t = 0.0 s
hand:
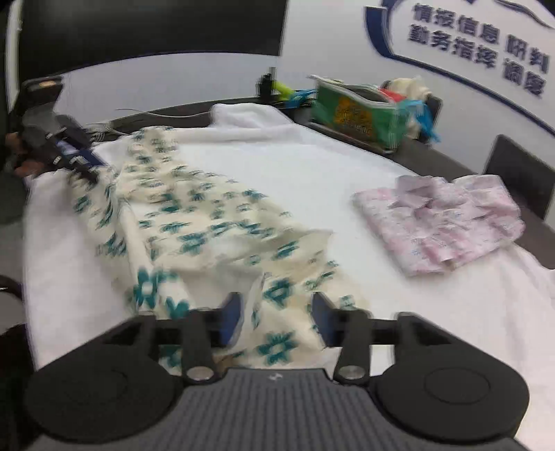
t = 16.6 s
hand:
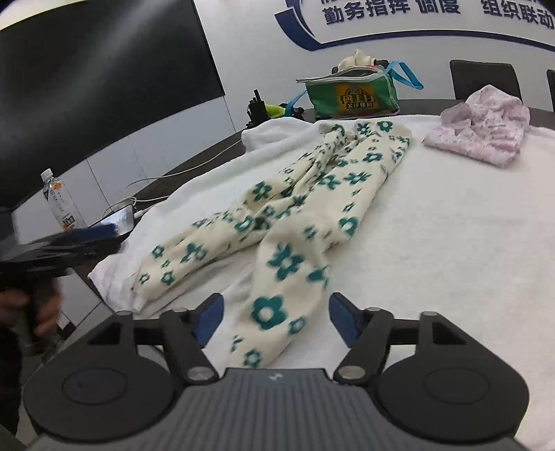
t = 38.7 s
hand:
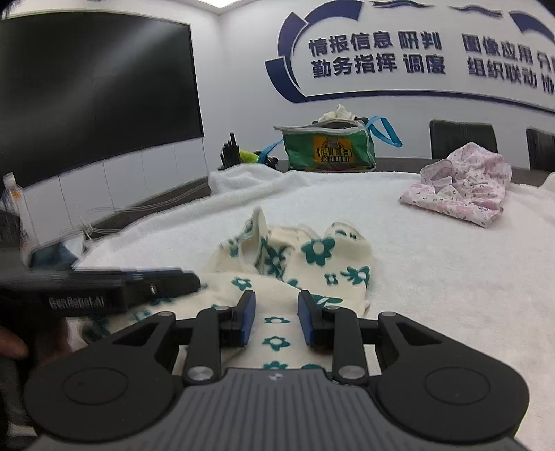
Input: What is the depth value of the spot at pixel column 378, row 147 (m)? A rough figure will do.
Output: 2.4 metres
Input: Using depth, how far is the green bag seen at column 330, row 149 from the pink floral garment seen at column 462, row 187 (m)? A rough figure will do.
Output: 0.4 metres
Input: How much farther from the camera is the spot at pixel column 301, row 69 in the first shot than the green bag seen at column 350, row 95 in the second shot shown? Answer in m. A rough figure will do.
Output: 1.9 metres
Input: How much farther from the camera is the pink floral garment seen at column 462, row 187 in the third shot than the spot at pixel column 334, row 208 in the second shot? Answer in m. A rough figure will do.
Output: 0.1 metres
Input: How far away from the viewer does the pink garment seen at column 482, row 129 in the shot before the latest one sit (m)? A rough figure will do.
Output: 0.3 metres
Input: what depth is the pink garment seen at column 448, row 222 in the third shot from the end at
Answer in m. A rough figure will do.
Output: 0.3 metres
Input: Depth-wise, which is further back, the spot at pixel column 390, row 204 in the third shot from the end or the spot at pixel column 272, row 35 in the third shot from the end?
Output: the spot at pixel column 272, row 35 in the third shot from the end
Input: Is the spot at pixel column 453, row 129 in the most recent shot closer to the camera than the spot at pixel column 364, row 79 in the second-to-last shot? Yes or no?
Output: no
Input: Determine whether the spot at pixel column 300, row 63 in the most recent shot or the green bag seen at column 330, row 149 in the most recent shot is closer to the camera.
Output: the green bag seen at column 330, row 149 in the most recent shot
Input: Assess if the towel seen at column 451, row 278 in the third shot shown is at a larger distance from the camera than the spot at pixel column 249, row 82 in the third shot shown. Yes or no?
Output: no
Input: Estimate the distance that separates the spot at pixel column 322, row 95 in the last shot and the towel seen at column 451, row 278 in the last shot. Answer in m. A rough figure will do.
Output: 2.7 metres
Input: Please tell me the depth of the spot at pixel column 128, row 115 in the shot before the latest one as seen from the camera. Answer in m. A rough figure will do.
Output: 1.7 metres
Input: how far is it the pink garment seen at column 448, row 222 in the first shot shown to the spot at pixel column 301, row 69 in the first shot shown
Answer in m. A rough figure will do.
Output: 3.0 metres
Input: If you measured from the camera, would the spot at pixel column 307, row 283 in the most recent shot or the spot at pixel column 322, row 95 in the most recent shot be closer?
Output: the spot at pixel column 307, row 283 in the most recent shot
